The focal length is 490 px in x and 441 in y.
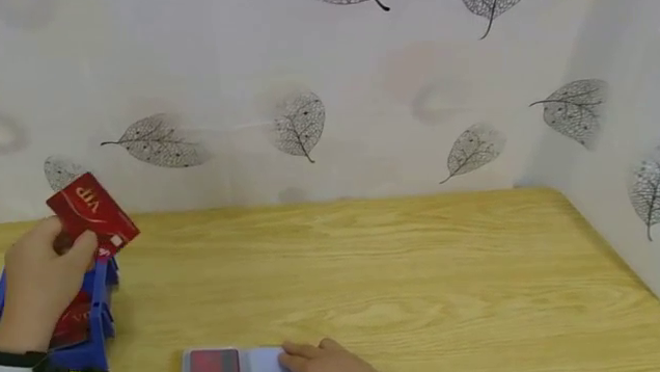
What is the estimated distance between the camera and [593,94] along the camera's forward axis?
73.3cm

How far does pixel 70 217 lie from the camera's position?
1.351 ft

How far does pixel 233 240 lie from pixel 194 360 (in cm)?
21.7

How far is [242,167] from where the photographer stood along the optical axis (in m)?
0.699

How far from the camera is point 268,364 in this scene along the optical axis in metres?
0.534

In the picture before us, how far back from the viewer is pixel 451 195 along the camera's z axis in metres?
0.814

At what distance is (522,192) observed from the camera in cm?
83.9

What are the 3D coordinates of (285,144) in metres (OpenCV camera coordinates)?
(-0.063, -0.063, 0.681)

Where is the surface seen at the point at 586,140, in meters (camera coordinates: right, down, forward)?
(0.348, -0.068, 0.767)

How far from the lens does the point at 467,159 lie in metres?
0.773

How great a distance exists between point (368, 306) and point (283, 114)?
11.44 inches

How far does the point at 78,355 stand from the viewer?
476 mm

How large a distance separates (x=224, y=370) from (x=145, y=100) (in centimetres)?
36.8

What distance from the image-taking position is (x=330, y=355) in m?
0.498

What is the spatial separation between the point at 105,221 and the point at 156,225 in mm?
271

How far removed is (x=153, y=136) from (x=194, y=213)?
6.35 inches

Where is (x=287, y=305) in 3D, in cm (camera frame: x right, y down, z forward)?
(-5.3, 16.6, 60.8)
